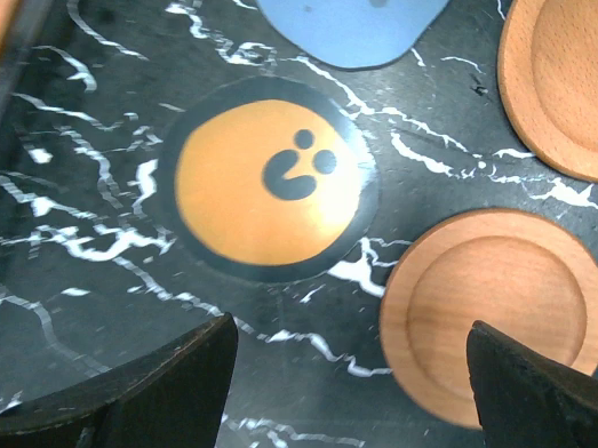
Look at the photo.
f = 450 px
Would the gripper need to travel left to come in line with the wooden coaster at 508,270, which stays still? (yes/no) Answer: No.
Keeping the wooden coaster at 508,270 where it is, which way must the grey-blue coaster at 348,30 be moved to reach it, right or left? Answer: Right.
